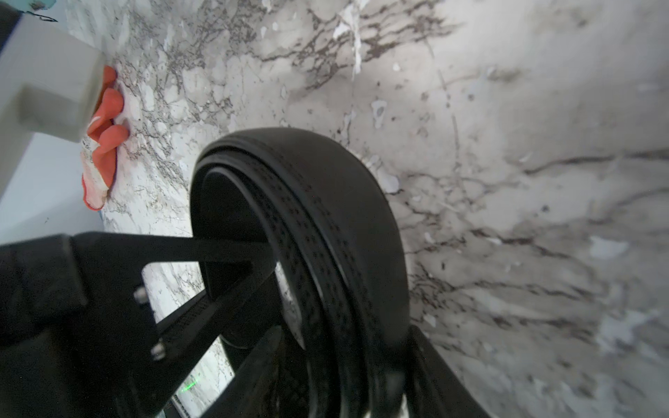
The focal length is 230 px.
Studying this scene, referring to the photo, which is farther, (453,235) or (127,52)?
(127,52)

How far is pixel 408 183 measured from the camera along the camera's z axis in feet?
0.29

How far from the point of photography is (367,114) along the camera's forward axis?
0.305ft

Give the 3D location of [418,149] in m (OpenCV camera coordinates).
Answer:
(0.029, -0.019, 0.084)

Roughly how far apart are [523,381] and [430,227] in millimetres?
54

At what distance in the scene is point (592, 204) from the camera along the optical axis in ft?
0.20

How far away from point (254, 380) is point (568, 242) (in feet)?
0.32

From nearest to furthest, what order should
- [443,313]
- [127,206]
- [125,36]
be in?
[443,313]
[125,36]
[127,206]

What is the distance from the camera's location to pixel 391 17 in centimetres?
8.2

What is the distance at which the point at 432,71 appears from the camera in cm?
7.7

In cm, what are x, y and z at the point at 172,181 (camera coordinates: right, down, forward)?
(-15.1, -2.2, 21.5)

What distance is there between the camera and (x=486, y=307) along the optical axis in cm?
7.9

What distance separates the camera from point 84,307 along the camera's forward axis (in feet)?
0.21

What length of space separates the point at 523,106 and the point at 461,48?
0.03m

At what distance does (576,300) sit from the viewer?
0.07 metres

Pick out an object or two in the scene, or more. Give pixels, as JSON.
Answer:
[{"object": "whole coil", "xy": [326, 216]}]

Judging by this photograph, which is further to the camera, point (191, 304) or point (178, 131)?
point (178, 131)
